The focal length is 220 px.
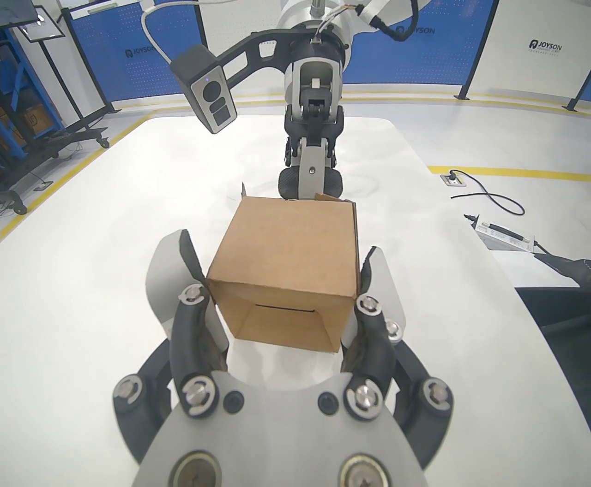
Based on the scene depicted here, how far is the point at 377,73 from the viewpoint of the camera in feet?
7.775

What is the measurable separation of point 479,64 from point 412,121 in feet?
4.253

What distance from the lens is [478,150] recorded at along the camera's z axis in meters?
1.583

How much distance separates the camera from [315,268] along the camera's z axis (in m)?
0.117

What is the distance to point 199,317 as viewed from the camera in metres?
0.082

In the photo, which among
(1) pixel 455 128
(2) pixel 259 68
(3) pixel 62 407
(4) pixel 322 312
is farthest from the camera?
(1) pixel 455 128

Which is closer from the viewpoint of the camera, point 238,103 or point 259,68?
point 259,68

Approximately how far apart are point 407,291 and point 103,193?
42.0cm

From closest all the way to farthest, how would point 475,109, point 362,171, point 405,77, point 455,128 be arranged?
point 362,171, point 455,128, point 475,109, point 405,77

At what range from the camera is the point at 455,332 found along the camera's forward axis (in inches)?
6.85

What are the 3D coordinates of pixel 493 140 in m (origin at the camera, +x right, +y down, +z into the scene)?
(1.726, -0.875, 1.683)

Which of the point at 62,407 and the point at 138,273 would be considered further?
the point at 138,273

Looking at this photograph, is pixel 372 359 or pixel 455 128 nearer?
pixel 372 359

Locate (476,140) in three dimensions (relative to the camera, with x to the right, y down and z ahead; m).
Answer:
(1.572, -0.867, 1.689)

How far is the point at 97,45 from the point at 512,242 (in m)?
4.124

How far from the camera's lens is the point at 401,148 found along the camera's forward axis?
1.331ft

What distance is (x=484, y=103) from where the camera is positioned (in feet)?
7.577

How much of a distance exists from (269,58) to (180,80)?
0.099m

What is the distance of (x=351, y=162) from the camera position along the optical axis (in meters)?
0.367

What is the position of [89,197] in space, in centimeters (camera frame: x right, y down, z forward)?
(-28.5, -7.4, 31.3)

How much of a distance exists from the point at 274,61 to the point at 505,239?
1.221 metres

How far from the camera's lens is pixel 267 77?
8.137 feet

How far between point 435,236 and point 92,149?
9.294ft
